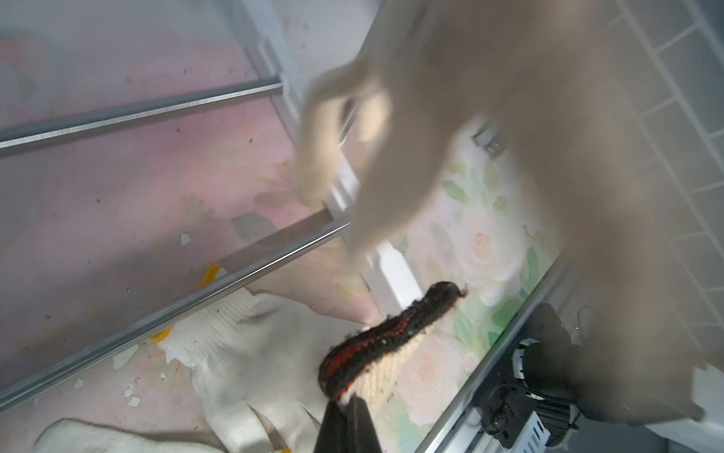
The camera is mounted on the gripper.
From this vantage point, how far off is the surface at (x=62, y=259) (meters)? Just the number.
0.199
Quick one: the surface at (x=197, y=199) or the surface at (x=196, y=45), which is farther out from the camera?
surface at (x=196, y=45)
Find the distance between the surface at (x=124, y=206) and the camera. Use meters. Just the number.
0.227
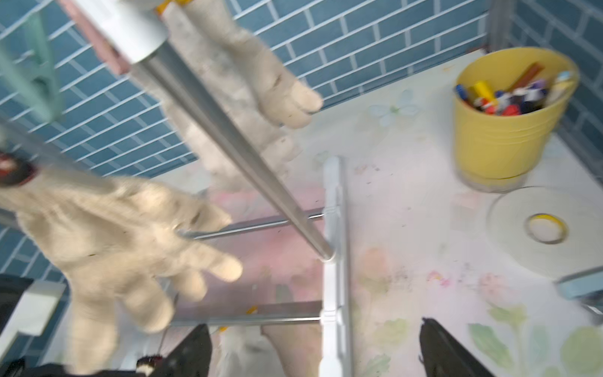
From this vantage point, how far off is the surface at (x=263, y=298) (meters)? Just the number.
0.446
Quick one: the surface at (x=416, y=292) or the surface at (x=453, y=175), which is farther out from the camera?
surface at (x=453, y=175)
Find the distance between the tape roll at (x=545, y=228) and the camera. Use meters. Just the number.
0.324
